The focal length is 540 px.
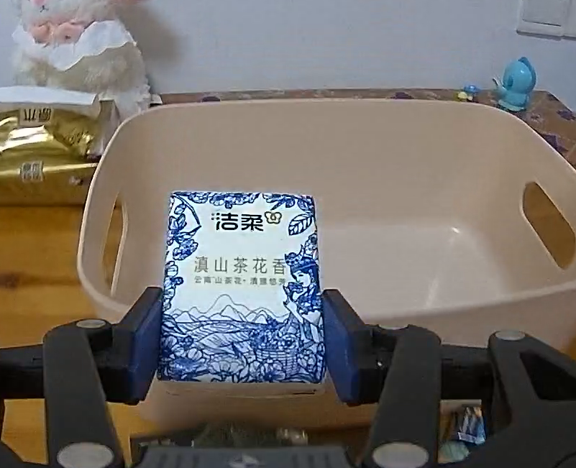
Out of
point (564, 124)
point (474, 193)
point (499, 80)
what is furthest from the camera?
point (499, 80)

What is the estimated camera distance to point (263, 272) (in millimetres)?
151

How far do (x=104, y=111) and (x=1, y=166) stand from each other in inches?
4.40

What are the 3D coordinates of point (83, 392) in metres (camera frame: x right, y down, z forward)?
(-0.031, 0.026, 0.077)

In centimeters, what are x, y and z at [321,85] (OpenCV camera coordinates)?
(4.6, -19.4, 68.6)

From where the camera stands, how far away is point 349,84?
69.1cm

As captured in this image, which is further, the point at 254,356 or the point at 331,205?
the point at 331,205

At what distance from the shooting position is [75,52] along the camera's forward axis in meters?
0.471

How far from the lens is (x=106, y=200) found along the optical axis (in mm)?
305

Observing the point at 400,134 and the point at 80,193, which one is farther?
the point at 80,193

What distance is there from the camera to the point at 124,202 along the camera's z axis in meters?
0.346

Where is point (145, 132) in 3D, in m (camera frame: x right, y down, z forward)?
(-0.099, -0.070, 0.361)

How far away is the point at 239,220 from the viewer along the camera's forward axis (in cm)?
16.0

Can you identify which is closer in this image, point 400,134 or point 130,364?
point 130,364

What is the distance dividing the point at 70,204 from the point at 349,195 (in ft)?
0.820

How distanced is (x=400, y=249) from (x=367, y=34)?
0.342m

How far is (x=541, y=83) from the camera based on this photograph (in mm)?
737

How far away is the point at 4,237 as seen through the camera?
16.68 inches

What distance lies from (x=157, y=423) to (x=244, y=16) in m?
0.492

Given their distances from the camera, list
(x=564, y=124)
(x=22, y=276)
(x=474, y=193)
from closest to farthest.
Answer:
(x=22, y=276), (x=474, y=193), (x=564, y=124)

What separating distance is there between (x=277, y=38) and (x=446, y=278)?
1.255ft

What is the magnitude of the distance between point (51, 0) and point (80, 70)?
0.079 m

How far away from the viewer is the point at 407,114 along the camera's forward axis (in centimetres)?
39.5
